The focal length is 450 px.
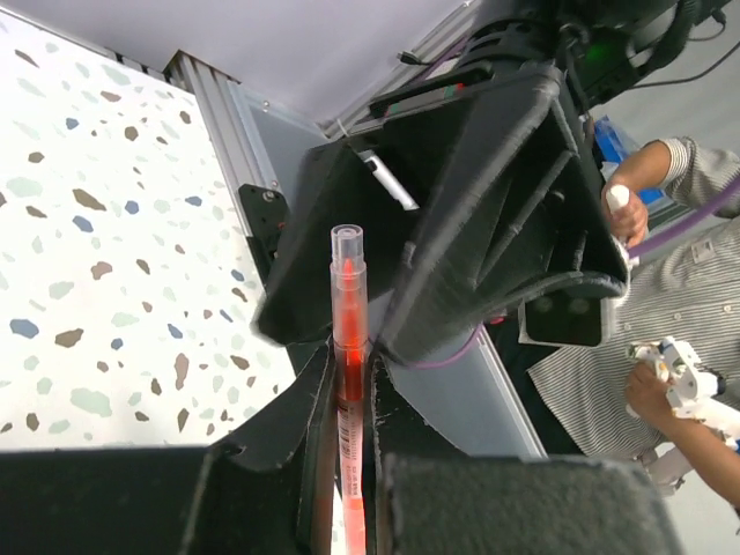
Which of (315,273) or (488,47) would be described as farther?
(488,47)

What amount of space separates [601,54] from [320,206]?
0.568 feet

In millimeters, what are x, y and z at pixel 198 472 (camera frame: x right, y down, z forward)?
(-16, 17, 40)

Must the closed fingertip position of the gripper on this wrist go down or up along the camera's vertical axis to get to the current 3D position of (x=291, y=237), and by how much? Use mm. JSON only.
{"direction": "up", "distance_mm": 39}

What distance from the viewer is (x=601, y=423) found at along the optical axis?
0.947 meters

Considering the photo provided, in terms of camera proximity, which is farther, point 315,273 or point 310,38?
point 310,38

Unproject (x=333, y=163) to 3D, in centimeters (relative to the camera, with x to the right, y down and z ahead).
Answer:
(-1.5, -4.1, 15.8)

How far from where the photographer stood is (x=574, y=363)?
99.7 cm

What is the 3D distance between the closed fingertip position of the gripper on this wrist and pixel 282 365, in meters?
0.317

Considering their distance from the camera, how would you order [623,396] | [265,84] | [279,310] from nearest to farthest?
1. [279,310]
2. [265,84]
3. [623,396]

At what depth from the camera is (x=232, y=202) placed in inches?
20.07

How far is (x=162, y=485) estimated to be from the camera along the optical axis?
0.040 m

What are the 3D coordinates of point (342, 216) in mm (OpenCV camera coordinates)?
(-12, -22, 157)

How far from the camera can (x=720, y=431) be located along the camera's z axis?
2.600 ft

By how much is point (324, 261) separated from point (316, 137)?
65.8 centimetres

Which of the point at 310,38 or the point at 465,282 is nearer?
the point at 465,282

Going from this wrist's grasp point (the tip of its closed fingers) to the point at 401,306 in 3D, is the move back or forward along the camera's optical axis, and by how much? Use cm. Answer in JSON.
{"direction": "back", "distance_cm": 4.1}

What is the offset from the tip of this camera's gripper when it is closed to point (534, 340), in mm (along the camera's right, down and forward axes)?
(90, 7, 86)

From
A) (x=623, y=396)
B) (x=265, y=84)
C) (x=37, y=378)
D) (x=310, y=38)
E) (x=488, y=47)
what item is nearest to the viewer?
(x=488, y=47)

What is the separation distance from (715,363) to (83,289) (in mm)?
1017

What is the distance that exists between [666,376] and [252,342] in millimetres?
762

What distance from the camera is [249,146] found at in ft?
1.912

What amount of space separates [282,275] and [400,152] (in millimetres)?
65

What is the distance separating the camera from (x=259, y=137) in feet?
2.026

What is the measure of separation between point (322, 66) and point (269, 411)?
2.272 ft

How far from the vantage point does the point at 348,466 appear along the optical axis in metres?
0.154

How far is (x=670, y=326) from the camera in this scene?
90.0cm
